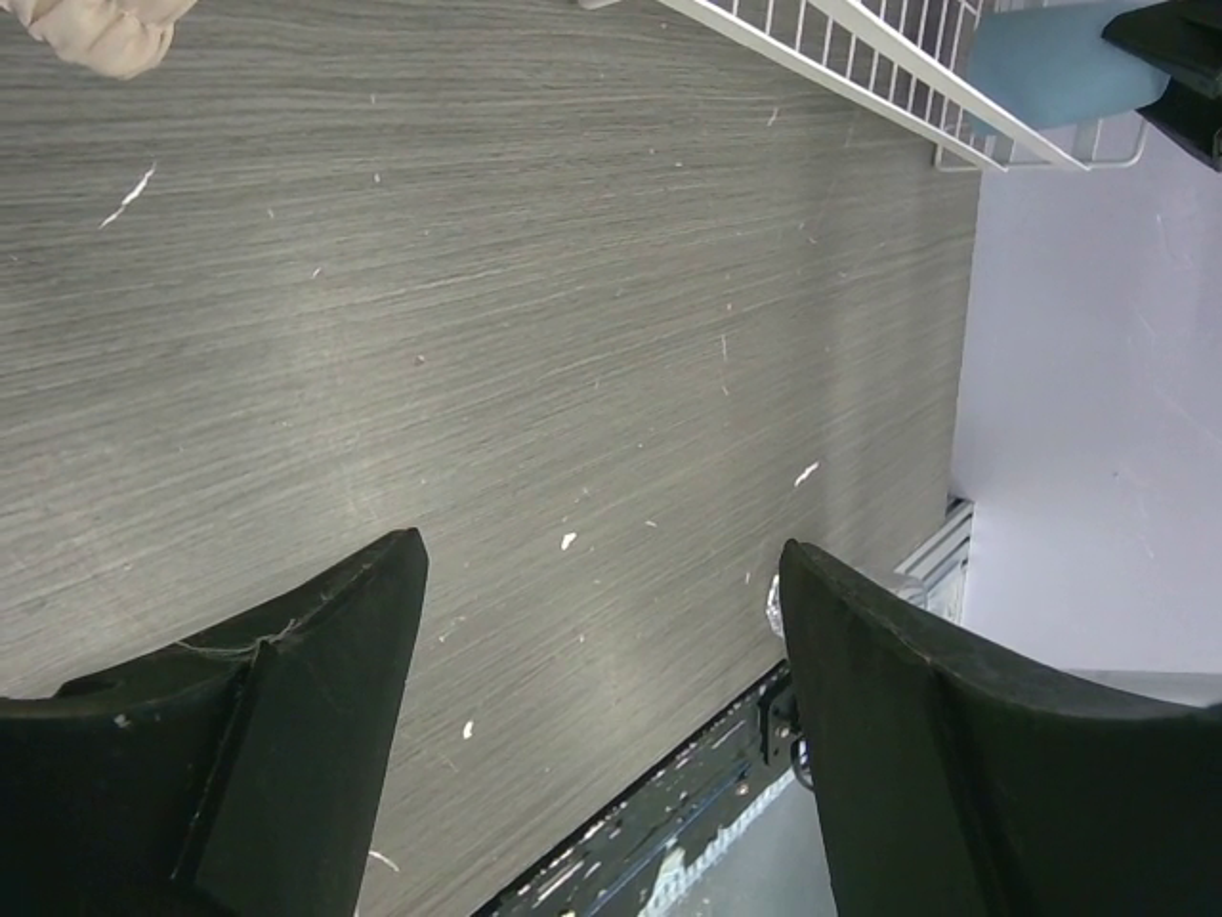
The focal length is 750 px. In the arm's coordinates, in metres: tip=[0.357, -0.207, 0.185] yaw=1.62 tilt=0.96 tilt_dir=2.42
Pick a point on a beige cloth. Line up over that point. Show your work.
Beige cloth: at (121, 39)
Going straight down, the gripper lands at: (266, 419)
Error right in the picture ≈ -0.059 m
Error up in the picture ≈ 0.092 m
Picture right, in the arm's axes = (cos(yaw), sin(yaw)) = (cos(1.62), sin(1.62)) = (-0.049, 0.999)
Picture up, in the arm's axes = (-sin(yaw), cos(yaw)) = (-0.999, -0.049)
Move = error right × picture right + error up × picture up = -0.059 × (-0.049, 0.999) + 0.092 × (-0.999, -0.049) = (-0.089, -0.063) m
Goal = tip + move = (0.357, -0.207) + (-0.089, -0.063) = (0.268, -0.270) m
Length of the move = √((-0.089)² + (-0.063)²) = 0.109 m
Already lined up (within 0.02 m)? 0.109 ≥ 0.02, so no
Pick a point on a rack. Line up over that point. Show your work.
Rack: at (892, 56)
Going straight down, the gripper lands at: (266, 419)
Error right in the picture ≈ 0.241 m
Error up in the picture ≈ 0.146 m
Picture right, in the arm's axes = (cos(yaw), sin(yaw)) = (cos(1.62), sin(1.62)) = (-0.049, 0.999)
Picture up, in the arm's axes = (-sin(yaw), cos(yaw)) = (-0.999, -0.049)
Move = error right × picture right + error up × picture up = 0.241 × (-0.049, 0.999) + 0.146 × (-0.999, -0.049) = (-0.158, 0.234) m
Goal = tip + move = (0.357, -0.207) + (-0.158, 0.234) = (0.199, 0.027) m
Length of the move = √((-0.158)² + 0.234²) = 0.282 m
Already lined up (within 0.02 m)? 0.282 ≥ 0.02, so no
